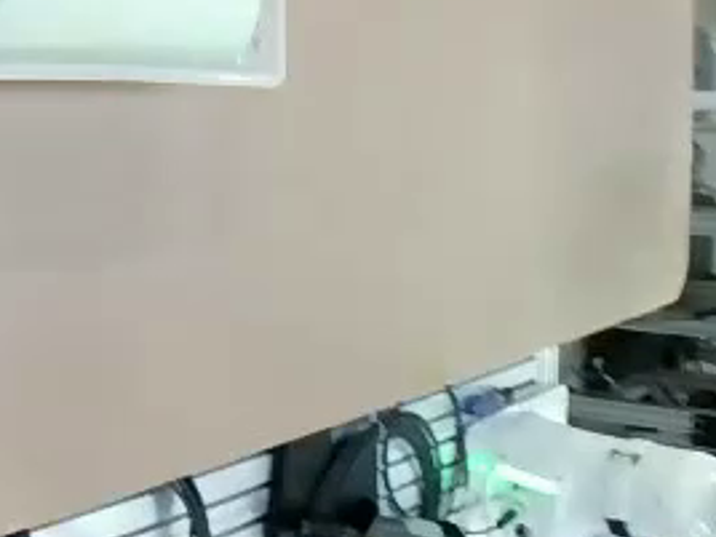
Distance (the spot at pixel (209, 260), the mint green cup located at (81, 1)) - 21 centimetres
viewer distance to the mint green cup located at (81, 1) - 38 centimetres
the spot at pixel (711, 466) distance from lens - 101 centimetres
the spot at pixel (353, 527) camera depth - 85 centimetres
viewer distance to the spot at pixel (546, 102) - 85 centimetres
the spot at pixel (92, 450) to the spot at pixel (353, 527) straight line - 40 centimetres
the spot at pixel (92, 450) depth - 50 centimetres
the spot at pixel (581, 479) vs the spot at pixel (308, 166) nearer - The spot at pixel (308, 166)
